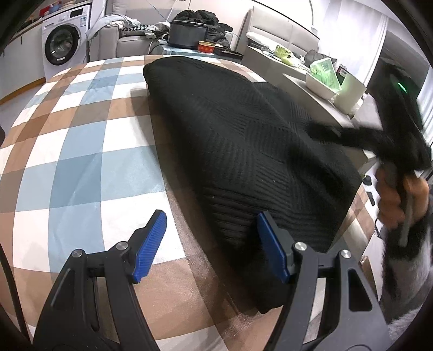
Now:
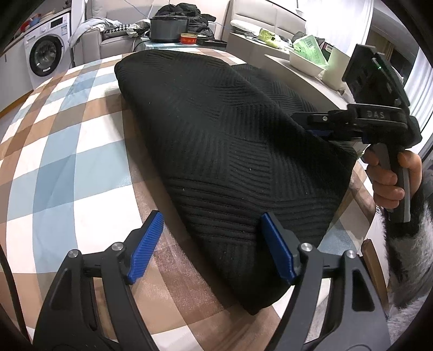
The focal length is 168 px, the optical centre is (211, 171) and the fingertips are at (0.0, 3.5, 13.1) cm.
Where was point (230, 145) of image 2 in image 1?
[255, 159]
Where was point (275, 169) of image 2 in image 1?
[293, 185]
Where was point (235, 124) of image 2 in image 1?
[258, 140]
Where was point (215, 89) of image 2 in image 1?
[240, 105]
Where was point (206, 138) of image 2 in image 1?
[235, 150]
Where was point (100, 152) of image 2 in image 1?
[128, 155]
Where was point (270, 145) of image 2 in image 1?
[288, 163]
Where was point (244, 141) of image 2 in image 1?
[266, 157]
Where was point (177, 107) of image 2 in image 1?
[207, 118]
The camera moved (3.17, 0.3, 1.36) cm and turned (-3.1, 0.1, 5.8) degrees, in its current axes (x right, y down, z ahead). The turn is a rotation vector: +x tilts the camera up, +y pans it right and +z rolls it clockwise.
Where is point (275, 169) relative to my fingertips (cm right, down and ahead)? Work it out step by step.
In image 1: (293, 185)
Lens distortion: too large to triangulate
Estimated depth ≈ 15.3 cm
Right of the camera ≈ 6.1 cm
Down from the camera ≈ -0.1 cm
Offset = (right, down, depth) - fingertips = (6.1, -0.1, 15.3) - (0.0, 3.5, 13.1) = (6.1, -3.6, 2.2) cm
Would the fingertips close on that exact spot? no
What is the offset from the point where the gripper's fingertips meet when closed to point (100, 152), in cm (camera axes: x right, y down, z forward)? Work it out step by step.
In image 1: (128, 155)
Lens distortion: too large to triangulate
Estimated depth ≈ 16.3 cm
Right of the camera ≈ -12.9 cm
Down from the camera ≈ -2.1 cm
Offset = (right, down, depth) - fingertips = (-12.9, -2.1, 16.3) - (0.0, 3.5, 13.1) = (-12.9, -5.6, 3.2) cm
Would the fingertips close on that exact spot? no
